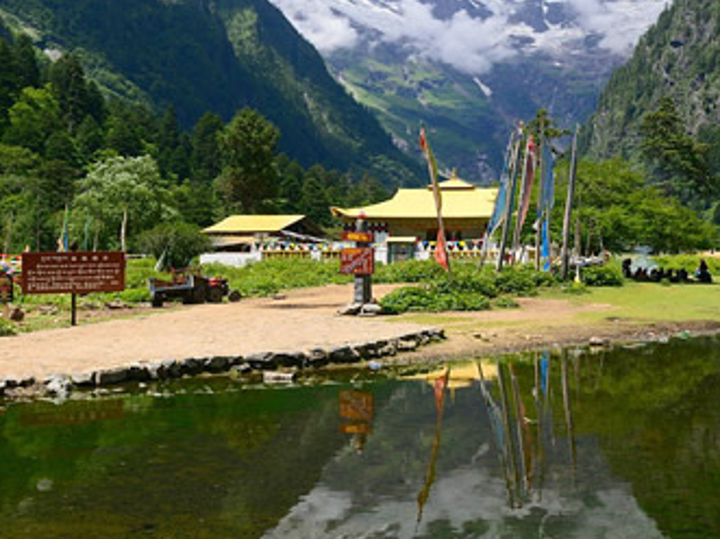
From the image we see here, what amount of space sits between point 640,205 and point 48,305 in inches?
2178

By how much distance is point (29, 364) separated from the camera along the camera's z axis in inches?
705

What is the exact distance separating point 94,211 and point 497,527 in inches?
2678

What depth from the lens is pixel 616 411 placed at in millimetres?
14257

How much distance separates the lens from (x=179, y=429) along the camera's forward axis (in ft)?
43.3

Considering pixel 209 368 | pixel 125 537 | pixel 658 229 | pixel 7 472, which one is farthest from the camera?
pixel 658 229

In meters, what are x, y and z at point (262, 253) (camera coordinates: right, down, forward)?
(-7.50, -1.28, 64.84)

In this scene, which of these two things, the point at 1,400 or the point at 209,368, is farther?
the point at 209,368

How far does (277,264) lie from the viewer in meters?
54.6

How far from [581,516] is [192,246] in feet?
205

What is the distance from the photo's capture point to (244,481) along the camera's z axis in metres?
10.4

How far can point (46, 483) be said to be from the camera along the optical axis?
10.4 meters

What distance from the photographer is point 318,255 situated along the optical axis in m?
62.7

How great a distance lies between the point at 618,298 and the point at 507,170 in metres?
9.68

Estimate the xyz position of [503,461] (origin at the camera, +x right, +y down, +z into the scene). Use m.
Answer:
(1.97, 2.62, 11.18)

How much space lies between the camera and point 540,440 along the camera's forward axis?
12.3 metres

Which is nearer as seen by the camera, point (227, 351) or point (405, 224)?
point (227, 351)

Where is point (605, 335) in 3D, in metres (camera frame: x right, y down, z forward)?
(7.49, 2.02, 24.66)

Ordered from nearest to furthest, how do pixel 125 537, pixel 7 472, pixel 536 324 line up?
pixel 125 537, pixel 7 472, pixel 536 324

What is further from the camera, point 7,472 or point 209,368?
point 209,368

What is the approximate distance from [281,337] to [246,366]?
3777mm

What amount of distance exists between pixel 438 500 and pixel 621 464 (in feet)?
9.38

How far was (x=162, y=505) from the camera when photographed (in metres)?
9.50
